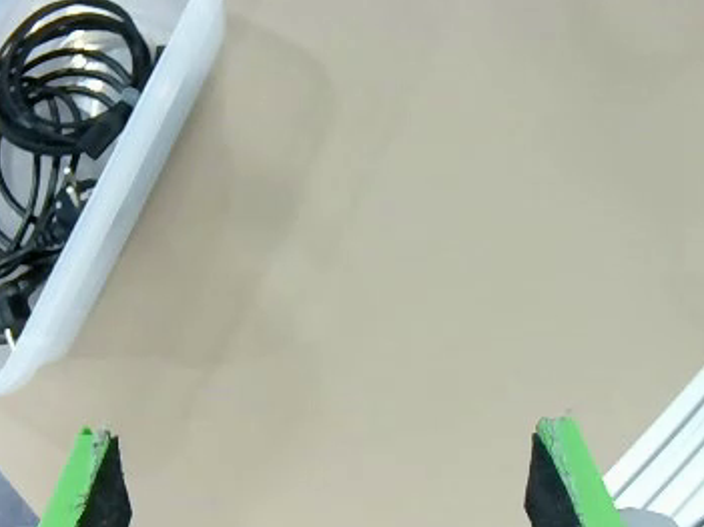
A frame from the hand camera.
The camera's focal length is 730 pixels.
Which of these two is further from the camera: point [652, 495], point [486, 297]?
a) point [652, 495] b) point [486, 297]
a) point [652, 495]
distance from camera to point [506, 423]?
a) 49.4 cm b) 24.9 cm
a) 49.4 cm
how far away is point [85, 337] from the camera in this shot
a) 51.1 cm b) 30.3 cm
a) 51.1 cm
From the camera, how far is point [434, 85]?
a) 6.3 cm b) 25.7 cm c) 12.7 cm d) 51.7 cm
d) 51.7 cm
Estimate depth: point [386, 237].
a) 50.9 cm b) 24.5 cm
a) 50.9 cm
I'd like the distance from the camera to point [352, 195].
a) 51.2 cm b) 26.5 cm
a) 51.2 cm
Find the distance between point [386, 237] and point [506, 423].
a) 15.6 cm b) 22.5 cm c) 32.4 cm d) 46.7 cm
a) 15.6 cm
